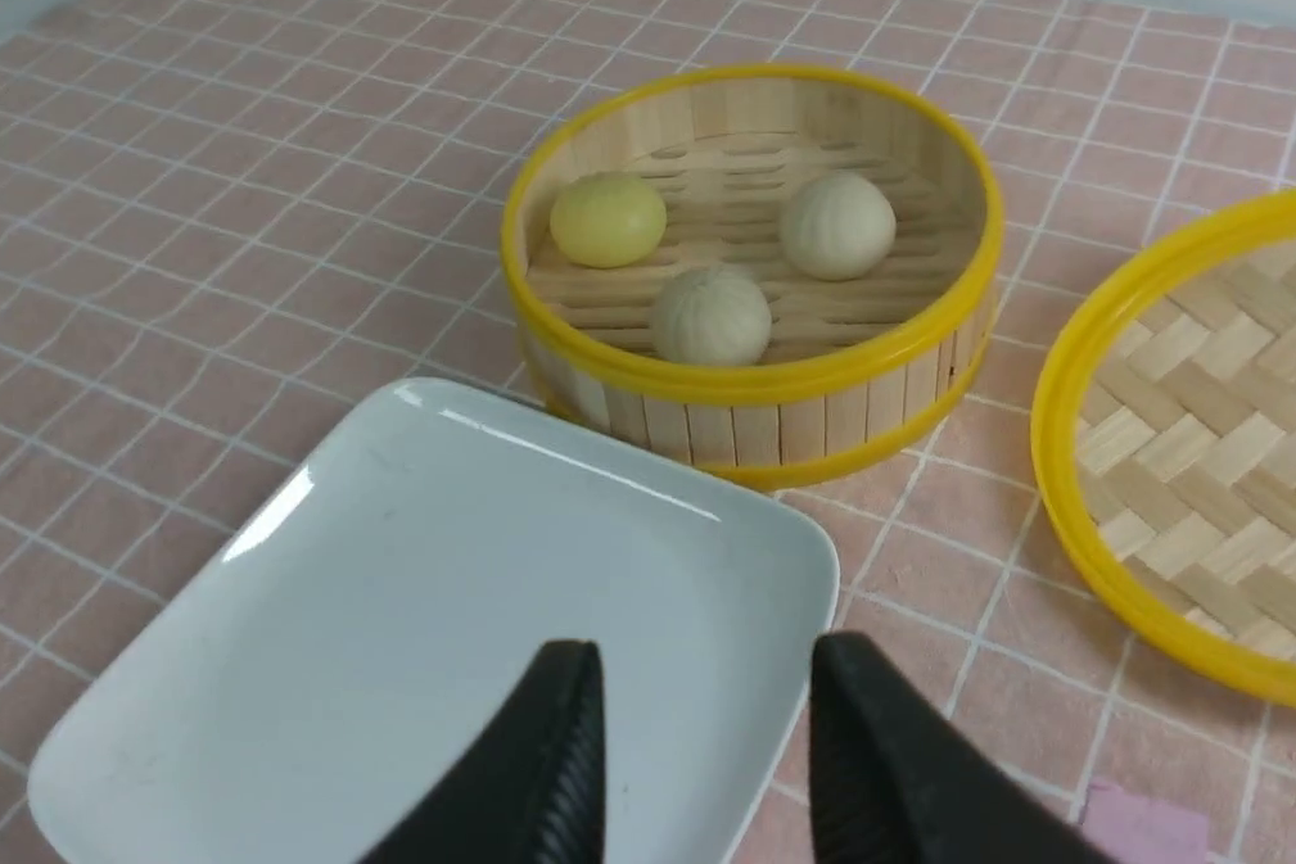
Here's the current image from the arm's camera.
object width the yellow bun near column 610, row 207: 5.5 centimeters
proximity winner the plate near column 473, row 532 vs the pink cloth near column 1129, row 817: the pink cloth
